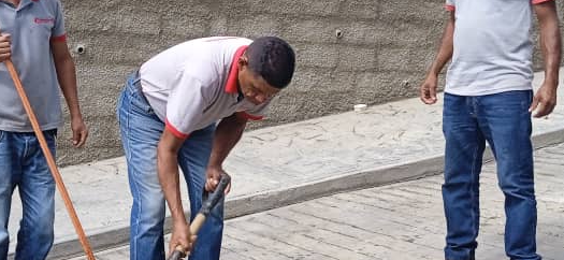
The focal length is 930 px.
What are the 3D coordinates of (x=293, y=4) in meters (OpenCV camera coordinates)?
(0.10, -1.09, 8.14)

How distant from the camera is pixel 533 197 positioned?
4.38 m

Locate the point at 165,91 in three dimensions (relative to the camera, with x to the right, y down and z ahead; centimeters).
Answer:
(-50, -17, 403)

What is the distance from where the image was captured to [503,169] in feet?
14.3

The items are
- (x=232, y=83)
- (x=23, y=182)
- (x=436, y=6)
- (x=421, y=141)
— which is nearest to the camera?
(x=232, y=83)

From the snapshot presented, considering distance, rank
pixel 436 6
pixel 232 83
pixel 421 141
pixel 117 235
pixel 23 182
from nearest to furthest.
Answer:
1. pixel 232 83
2. pixel 23 182
3. pixel 117 235
4. pixel 421 141
5. pixel 436 6

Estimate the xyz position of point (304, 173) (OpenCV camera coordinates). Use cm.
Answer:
(16, 32, 679)

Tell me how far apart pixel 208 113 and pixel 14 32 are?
1140 millimetres

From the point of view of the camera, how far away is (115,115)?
7.35m

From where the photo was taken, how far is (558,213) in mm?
5771

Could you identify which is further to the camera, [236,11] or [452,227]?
[236,11]

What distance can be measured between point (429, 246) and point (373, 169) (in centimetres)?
149

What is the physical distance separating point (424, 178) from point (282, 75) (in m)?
3.59

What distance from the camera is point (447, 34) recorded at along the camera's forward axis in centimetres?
483

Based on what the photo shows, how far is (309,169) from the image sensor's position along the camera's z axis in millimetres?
6890

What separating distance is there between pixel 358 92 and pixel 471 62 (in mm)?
4074

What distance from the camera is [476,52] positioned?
444 cm

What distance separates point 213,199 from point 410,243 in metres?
1.82

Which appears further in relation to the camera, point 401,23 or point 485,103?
point 401,23

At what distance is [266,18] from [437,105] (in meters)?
1.79

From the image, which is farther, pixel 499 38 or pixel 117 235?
pixel 117 235

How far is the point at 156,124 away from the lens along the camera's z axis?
13.6ft

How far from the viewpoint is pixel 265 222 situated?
19.9ft
